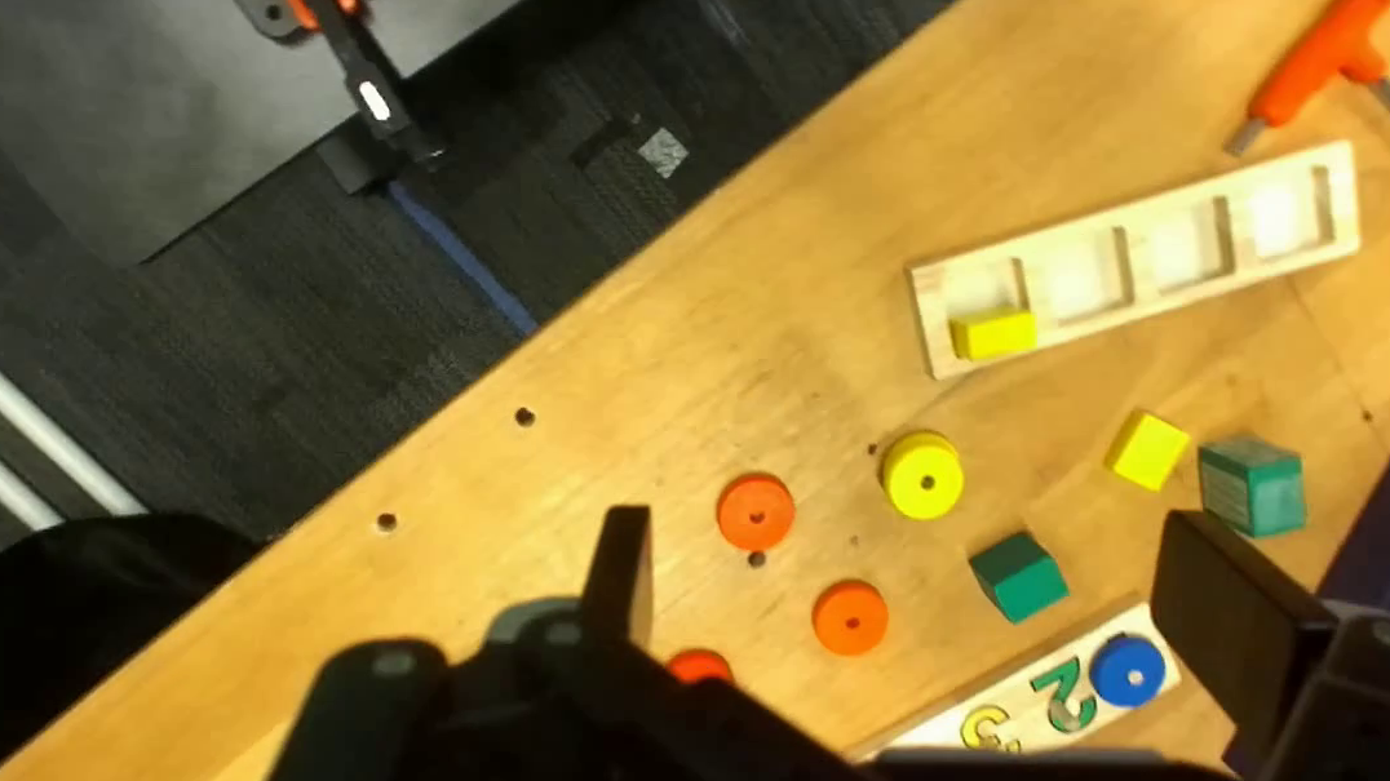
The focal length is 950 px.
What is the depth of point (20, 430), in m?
1.234
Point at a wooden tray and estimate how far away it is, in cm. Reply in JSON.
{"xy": [1140, 260], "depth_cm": 44.1}
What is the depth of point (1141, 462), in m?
0.466
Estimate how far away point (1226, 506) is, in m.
0.469
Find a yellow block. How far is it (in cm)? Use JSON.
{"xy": [996, 333], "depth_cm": 42.1}
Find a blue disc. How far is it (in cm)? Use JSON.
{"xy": [1127, 671], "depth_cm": 48.2}
